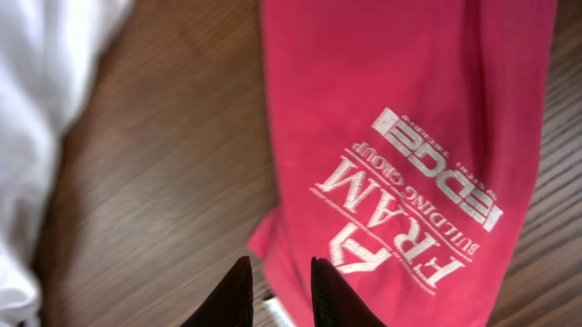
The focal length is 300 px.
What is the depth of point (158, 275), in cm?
20.6
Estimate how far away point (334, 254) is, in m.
0.19
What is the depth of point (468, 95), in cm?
16.7
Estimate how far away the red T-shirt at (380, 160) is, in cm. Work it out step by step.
True span: about 15.3 cm
Endpoints: (275, 155), (537, 169)
Apparent span = sqrt((537 - 275)^2 + (169 - 155)^2) = 262 px
Distance = focal length * true span / apparent span = 300 * 15.3 / 262 = 17.5 cm
